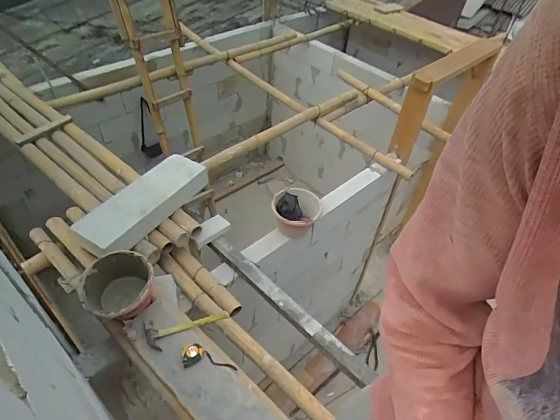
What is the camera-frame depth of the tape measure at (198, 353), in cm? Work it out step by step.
Opposite edges: (182, 364), (237, 367)
Actual span across the view ≈ 18.3 cm
Span in pixels = √((237 − 182)² + (367 − 364)²) = 55 px
Focal length ≈ 390 px
Distance from the camera = focal length × actual span / span in pixels = 390 × 18.3 / 55 = 129.8 cm
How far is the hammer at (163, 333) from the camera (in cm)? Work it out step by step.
Opposite edges: (144, 328), (230, 317)
Actual span across the view ≈ 30.6 cm
Span in pixels = √((230 − 144)² + (328 − 317)²) = 87 px
Distance from the camera = focal length × actual span / span in pixels = 390 × 30.6 / 87 = 137.2 cm
